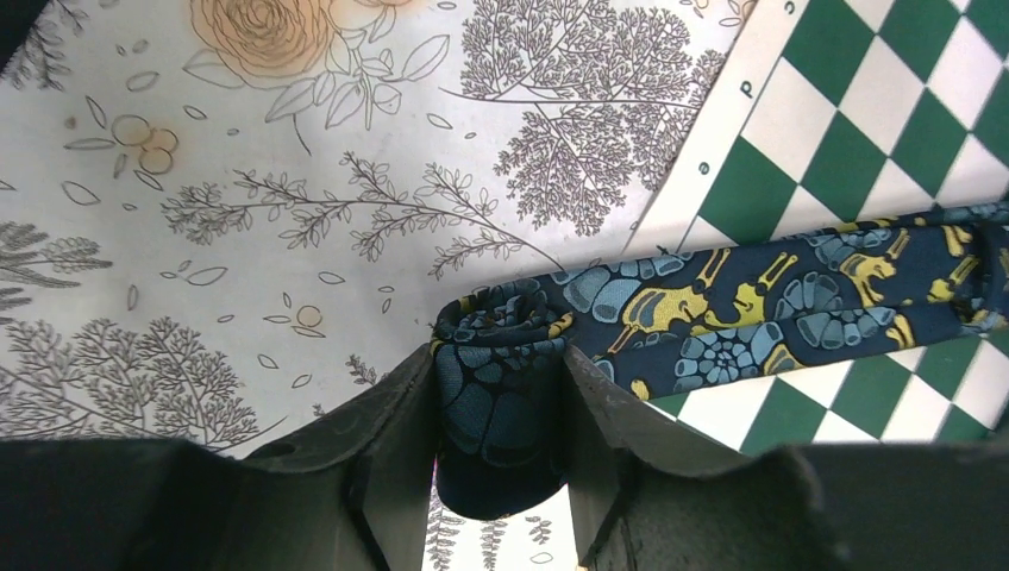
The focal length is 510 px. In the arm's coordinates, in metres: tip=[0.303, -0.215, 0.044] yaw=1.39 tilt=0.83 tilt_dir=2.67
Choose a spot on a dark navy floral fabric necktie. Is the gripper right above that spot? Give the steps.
Dark navy floral fabric necktie: at (688, 321)
Where the gripper would land: (499, 355)
Error right in the image ≈ 0.080 m
Error up in the image ≈ 0.003 m
Image right, in the arm's axes = (cos(yaw), sin(yaw)) = (cos(1.39), sin(1.39)) = (0.180, 0.984)
Image up, in the arm's axes = (-sin(yaw), cos(yaw)) = (-0.984, 0.180)
Move = error right × image right + error up × image up = 0.080 × (0.180, 0.984) + 0.003 × (-0.984, 0.180) = (0.011, 0.079) m
New position = tip + move = (0.303, -0.215) + (0.011, 0.079) = (0.314, -0.136) m
Distance to move = √(0.011² + 0.079²) = 0.080 m
Lined up (within 0.02 m)? 0.080 ≥ 0.02, so no
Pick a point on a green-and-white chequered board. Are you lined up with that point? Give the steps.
Green-and-white chequered board: at (852, 124)
Where the gripper would land: (499, 355)
Error right in the image ≈ 0.169 m
Error up in the image ≈ 0.085 m
Image right, in the arm's axes = (cos(yaw), sin(yaw)) = (cos(1.39), sin(1.39)) = (0.180, 0.984)
Image up, in the arm's axes = (-sin(yaw), cos(yaw)) = (-0.984, 0.180)
Move = error right × image right + error up × image up = 0.169 × (0.180, 0.984) + 0.085 × (-0.984, 0.180) = (-0.053, 0.182) m
New position = tip + move = (0.303, -0.215) + (-0.053, 0.182) = (0.250, -0.033) m
Distance to move = √((-0.053)² + 0.182²) = 0.190 m
Lined up (within 0.02 m)? 0.190 ≥ 0.02, so no
